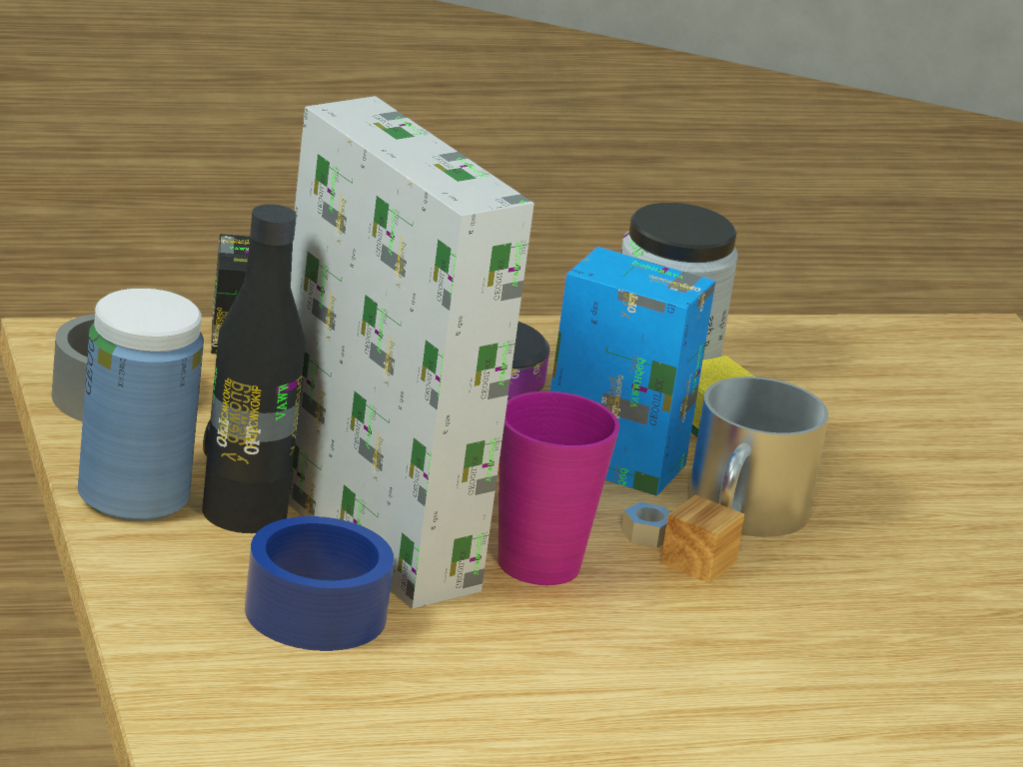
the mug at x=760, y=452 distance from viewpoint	2.46m.
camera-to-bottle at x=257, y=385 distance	2.35m.
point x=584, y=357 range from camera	2.50m.
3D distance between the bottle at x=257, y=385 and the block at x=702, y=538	0.33m.
